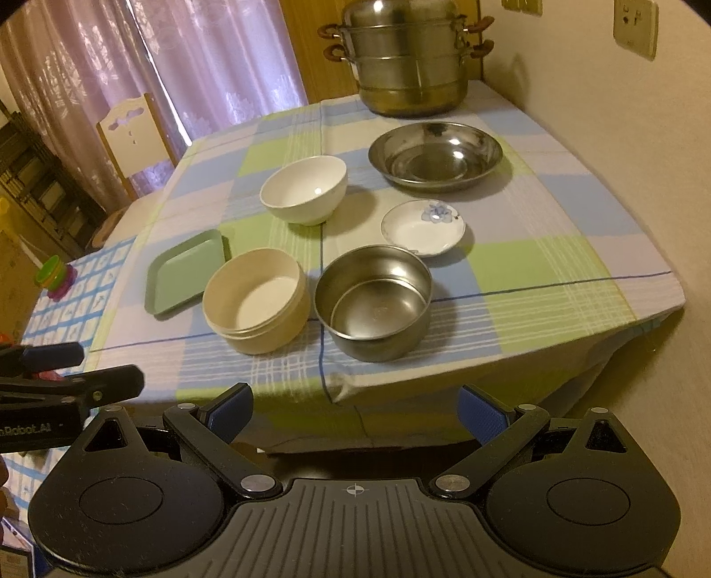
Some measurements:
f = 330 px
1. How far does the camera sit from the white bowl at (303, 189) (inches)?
18.3 inches
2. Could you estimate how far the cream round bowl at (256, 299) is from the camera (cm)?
38.7 centimeters
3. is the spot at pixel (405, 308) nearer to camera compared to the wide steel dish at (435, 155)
yep
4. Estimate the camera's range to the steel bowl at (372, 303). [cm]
35.2 centimeters
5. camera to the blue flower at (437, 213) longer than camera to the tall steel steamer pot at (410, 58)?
nope
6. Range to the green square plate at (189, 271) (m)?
0.449 meters
